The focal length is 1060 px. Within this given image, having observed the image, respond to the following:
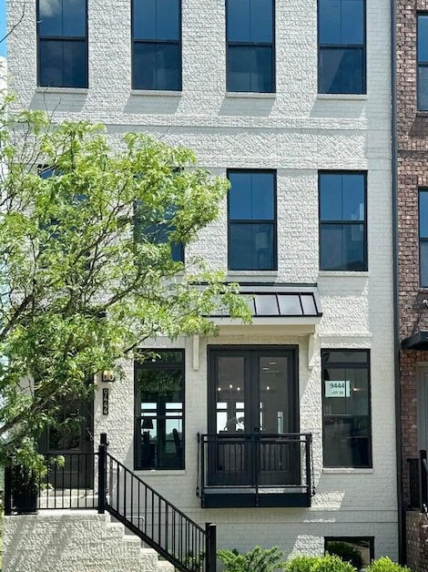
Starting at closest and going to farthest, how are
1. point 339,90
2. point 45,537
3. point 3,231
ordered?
point 3,231
point 45,537
point 339,90

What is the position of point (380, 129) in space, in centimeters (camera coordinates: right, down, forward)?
(288, -271, 1837)

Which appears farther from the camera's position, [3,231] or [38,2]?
[38,2]

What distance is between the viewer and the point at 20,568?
600 inches

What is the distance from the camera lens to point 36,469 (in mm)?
13676

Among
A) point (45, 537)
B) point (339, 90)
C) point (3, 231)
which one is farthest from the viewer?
point (339, 90)

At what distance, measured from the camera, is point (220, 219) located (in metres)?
18.0

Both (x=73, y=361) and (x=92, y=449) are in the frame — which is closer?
(x=73, y=361)

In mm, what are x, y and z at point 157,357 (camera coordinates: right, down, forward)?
(-885, 1129, 16849)

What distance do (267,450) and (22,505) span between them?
4161 millimetres

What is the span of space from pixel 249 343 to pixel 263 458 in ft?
6.23

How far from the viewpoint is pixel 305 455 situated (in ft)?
57.4

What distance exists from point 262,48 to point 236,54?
474mm

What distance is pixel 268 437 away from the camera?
17.6 m

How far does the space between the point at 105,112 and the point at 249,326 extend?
14.4 feet

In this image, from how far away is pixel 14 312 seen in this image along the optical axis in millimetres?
12543

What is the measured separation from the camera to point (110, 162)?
12800mm

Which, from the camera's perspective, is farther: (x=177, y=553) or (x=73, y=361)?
(x=177, y=553)

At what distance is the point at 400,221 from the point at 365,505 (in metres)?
4.82

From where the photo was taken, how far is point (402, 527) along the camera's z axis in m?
17.6

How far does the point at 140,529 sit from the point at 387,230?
21.2 ft

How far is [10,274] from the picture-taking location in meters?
12.2

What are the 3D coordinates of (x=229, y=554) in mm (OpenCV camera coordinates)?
(230, 4095, 16332)
